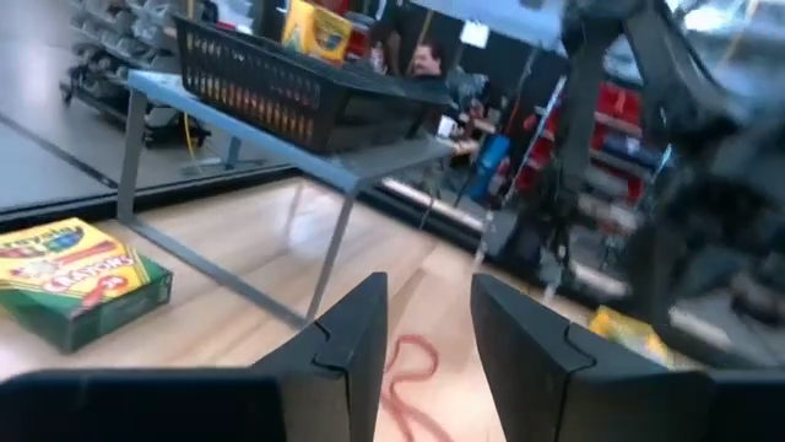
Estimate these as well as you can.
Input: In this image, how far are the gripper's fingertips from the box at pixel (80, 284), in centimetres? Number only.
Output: 24.5
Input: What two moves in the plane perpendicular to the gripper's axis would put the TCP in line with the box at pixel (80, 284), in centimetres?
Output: 20.5 left, 6.2 down
